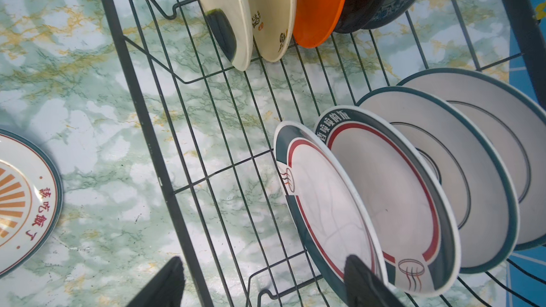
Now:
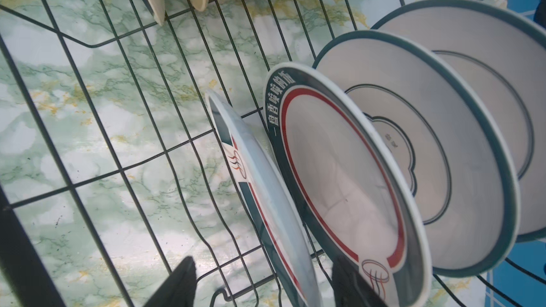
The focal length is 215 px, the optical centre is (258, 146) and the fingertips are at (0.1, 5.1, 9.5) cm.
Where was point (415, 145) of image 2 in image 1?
[441, 171]
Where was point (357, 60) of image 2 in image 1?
[396, 105]
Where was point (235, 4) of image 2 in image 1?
[289, 54]
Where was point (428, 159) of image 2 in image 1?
[452, 184]
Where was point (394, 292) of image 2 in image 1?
[429, 280]
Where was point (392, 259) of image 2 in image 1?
[427, 254]
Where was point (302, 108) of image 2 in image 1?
[351, 138]
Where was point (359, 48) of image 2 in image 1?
[398, 98]
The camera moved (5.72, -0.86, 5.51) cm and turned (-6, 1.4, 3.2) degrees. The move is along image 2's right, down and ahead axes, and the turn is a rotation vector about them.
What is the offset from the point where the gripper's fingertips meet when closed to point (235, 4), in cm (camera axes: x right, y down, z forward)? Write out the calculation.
In image 1: (289, 54)
Lens distortion: small
With the camera's turn undone = (289, 54) rotated by (6, -1.4, -3.2) degrees = (279, 25)
Disparity in x = 279 − 235 = 44 px
Pixels from centre = 279 − 258 = 21 px
Depth = (focal length × move right − pixels from centre × move ahead) / disparity = (215 × 5.72 − 21 × 5.51) / 44 = (1229.8 − 115.71) / 44 = 1114.09 / 44 = 25.3 cm
Right of the camera ≈ -2.7 cm
Down from the camera ≈ -15.6 cm
Offset = (right, down, depth) − fingertips = (-2.7, -15.6, 25.3) − (0.1, 5.1, 9.5) = (-2.8, -20.7, 15.8) cm
Between the fingers? no
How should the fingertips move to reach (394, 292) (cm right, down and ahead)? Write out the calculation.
In image 1: (429, 280)
Lens distortion: small
With the camera's turn undone = (429, 280) rotated by (6, -1.4, -3.2) degrees = (418, 240)
Disparity in y = 240 − 292 = -52 px
Pixels from centre = 240 − 146 = 94 px
Depth = (focal length × move down − pixels from centre × move ahead) / disparity = (215 × (-0.86) − 94 × 5.51) / (-52) = (-184.9 − 517.94) / (-52) = -702.84 / (-52) = 13.5 cm
Right of the camera ≈ 8.5 cm
Down from the camera ≈ 8.6 cm
Offset = (right, down, depth) − fingertips = (8.5, 8.6, 13.5) − (0.1, 5.1, 9.5) = (8.4, 3.5, 4.0) cm
Between the fingers? no
